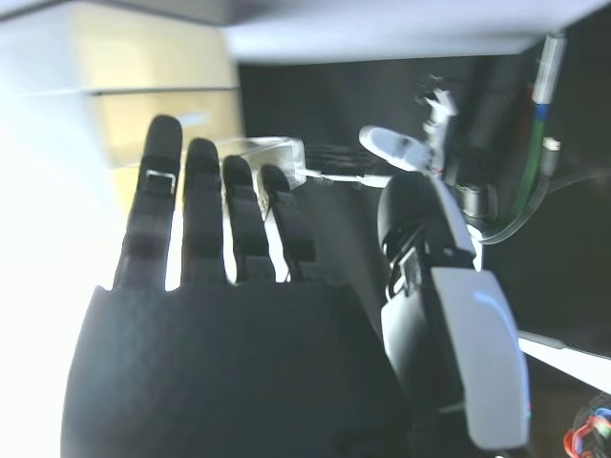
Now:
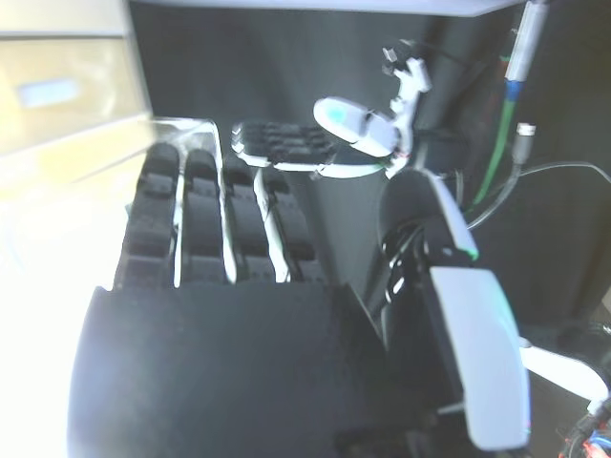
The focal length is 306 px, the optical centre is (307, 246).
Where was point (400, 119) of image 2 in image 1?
[433, 140]
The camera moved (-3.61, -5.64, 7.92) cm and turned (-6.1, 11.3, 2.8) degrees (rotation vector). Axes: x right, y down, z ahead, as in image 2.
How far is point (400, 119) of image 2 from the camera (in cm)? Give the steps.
Same point in image 1: (433, 140)
Lens distortion: small
Without the rotation = (433, 140) rotated by (6.1, -11.3, -2.8) degrees = (365, 105)
Disparity in x = 365 − 400 = -35 px
Pixels from centre = 365 − 307 = 58 px
Depth = (focal length × move right − pixels from centre × move ahead) / disparity = (306 × (-3.61) − 58 × 7.92) / (-35) = (-1104.66 − 459.36) / (-35) = -1564.02 / (-35) = 44.7 cm
